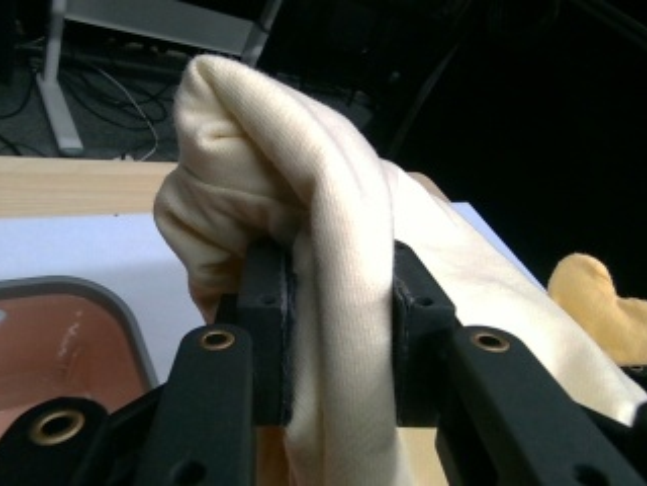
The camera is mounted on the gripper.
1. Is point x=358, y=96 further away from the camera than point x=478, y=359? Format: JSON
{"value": true}
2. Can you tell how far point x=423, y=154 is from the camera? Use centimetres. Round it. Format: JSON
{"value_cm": 163}
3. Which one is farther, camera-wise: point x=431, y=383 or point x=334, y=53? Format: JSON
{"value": "point x=334, y=53"}
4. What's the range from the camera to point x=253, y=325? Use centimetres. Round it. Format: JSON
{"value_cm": 8}
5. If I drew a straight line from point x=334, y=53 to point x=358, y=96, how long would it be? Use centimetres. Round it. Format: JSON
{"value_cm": 38}
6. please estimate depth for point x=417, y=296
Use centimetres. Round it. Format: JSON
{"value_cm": 8}
